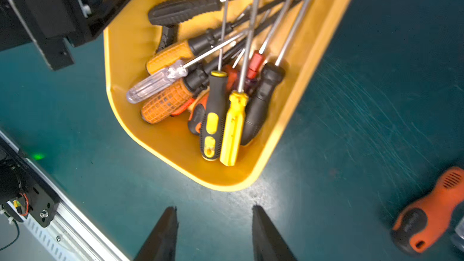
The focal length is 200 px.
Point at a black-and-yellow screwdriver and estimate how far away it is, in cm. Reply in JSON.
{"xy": [216, 105], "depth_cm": 17.8}
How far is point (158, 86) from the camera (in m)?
0.195
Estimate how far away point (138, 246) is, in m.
0.312
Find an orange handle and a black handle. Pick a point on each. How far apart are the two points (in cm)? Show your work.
Orange handle: at (423, 220), depth: about 17.7 cm
Black handle: at (175, 11), depth: about 18.4 cm
Difference in the image plane: about 28.2 cm
Depth difference = 18.4 - 17.7 = 0.7 cm
Straight-line distance = sqrt(difference in the image plane^2 + depth difference^2) = sqrt(28.2^2 + 0.7^2) = 28.2 cm
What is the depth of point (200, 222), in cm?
26.9
